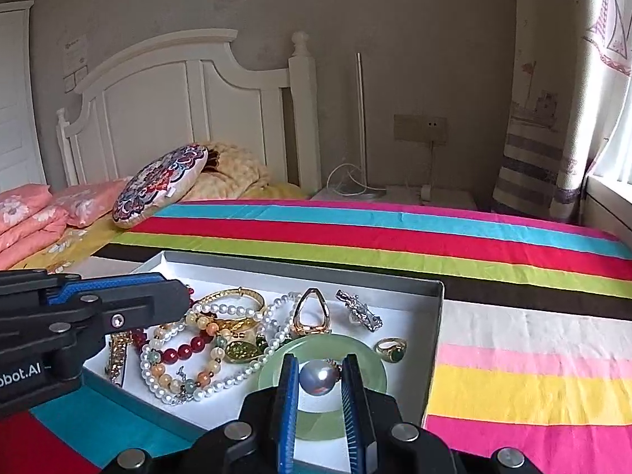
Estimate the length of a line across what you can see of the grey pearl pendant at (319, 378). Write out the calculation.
Actual size ≈ 1.4 cm
Endpoints: (319, 359), (319, 396)
Size in the image = 396 - 359 = 37 px
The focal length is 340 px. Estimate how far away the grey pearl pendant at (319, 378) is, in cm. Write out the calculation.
Distance from the camera = focal length * actual size / size in the image = 340 * 1.4 / 37 = 12.9 cm
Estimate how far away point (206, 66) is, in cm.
108.1
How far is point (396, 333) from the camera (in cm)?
25.5
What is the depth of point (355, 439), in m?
0.08
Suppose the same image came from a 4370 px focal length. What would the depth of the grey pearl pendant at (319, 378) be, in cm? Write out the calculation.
Distance from the camera = focal length * actual size / size in the image = 4370 * 1.4 / 37 = 165.4 cm
